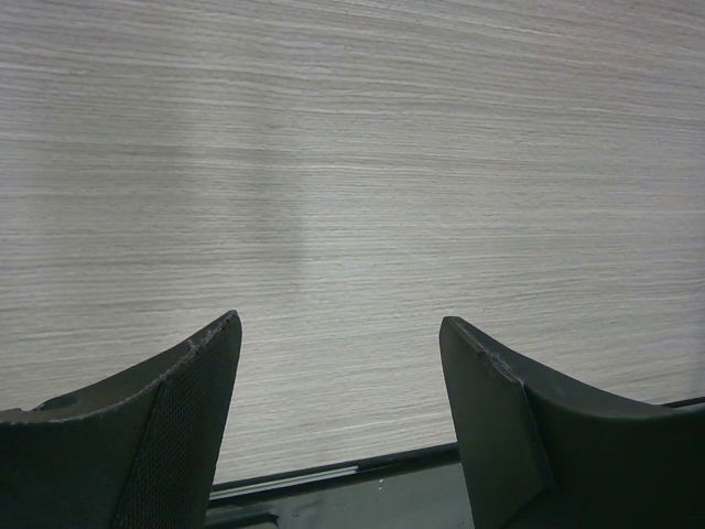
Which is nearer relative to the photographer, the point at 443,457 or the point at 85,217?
the point at 85,217

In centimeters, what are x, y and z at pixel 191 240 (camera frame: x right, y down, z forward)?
(-10.1, -1.6, 26.9)

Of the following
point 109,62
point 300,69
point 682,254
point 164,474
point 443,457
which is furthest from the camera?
point 682,254

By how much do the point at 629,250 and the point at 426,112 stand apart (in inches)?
9.42

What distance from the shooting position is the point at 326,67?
27.8 cm

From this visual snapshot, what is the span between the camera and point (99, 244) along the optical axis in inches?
9.96

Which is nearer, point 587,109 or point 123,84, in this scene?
point 123,84

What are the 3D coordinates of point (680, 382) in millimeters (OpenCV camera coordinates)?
(344, 122, 450)

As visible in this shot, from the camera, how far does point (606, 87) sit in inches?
13.90

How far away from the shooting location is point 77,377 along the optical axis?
26.2 cm

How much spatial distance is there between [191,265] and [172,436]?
199 millimetres

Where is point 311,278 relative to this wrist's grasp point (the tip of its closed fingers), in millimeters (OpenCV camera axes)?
(-26, -10, 150)

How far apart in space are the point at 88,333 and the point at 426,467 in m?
0.275

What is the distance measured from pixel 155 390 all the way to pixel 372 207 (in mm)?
239

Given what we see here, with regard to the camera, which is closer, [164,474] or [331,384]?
[164,474]

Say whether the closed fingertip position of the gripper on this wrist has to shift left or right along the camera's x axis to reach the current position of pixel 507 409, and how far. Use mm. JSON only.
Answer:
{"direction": "right", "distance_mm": 35}

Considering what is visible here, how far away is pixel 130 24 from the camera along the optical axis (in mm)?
239

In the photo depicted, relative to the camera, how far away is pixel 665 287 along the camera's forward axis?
418 mm

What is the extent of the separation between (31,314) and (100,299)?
3.7 centimetres

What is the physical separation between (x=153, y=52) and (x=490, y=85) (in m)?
0.228

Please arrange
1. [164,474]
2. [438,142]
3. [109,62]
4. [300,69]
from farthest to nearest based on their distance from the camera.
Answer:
1. [438,142]
2. [300,69]
3. [109,62]
4. [164,474]

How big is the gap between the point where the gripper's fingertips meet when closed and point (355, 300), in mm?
164

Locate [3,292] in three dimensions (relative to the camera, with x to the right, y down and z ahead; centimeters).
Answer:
(-19.8, 1.4, 24.2)

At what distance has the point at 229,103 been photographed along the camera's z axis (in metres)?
0.263

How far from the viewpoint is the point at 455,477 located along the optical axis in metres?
0.372

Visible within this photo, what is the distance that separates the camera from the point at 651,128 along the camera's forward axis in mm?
377

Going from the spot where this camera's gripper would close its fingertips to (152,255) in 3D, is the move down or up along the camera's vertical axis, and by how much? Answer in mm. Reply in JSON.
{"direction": "up", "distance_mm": 25}
